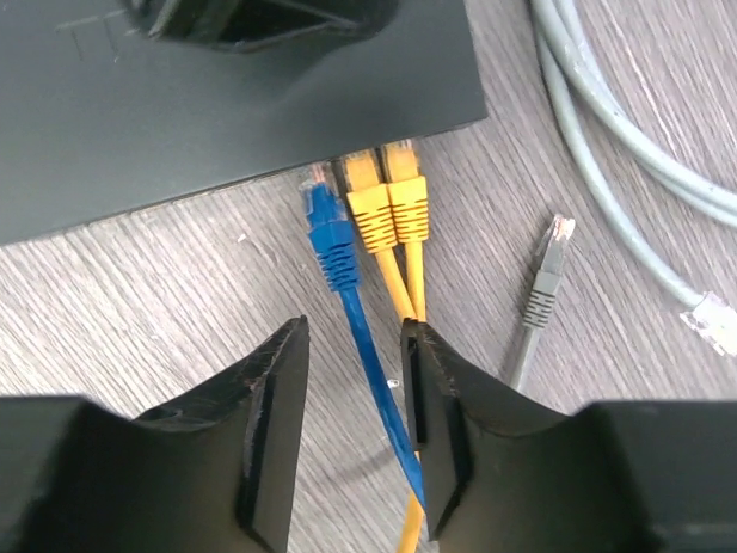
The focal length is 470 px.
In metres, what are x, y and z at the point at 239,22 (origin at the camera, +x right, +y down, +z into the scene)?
(-0.024, -0.047, 0.085)

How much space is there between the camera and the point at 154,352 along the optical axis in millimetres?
174

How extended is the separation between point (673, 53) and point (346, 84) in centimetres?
12.7

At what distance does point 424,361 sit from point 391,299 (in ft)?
0.237

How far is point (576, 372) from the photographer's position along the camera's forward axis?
19.3 centimetres

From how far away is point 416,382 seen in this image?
123 millimetres

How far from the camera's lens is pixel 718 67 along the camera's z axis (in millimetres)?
176

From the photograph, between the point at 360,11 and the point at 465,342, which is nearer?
the point at 360,11

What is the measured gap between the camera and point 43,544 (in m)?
0.033

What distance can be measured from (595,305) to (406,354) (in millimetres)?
90

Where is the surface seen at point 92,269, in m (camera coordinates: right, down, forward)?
(-0.099, -0.003, 0.167)

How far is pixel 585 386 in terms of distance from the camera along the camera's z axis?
19.5cm

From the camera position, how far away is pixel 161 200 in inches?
5.55

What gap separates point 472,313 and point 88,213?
0.137 m

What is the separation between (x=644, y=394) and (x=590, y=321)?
43 millimetres

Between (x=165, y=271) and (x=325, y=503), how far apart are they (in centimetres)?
11.3

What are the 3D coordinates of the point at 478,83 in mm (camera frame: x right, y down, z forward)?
(34, -60, 144)

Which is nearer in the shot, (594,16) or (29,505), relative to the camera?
(29,505)

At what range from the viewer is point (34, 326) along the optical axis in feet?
0.552

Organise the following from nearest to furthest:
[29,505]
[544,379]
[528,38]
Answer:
[29,505] < [528,38] < [544,379]

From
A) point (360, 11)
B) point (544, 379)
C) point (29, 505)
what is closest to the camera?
point (29, 505)

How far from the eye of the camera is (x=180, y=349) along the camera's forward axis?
17.5 cm

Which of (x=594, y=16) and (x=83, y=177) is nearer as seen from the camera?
(x=83, y=177)
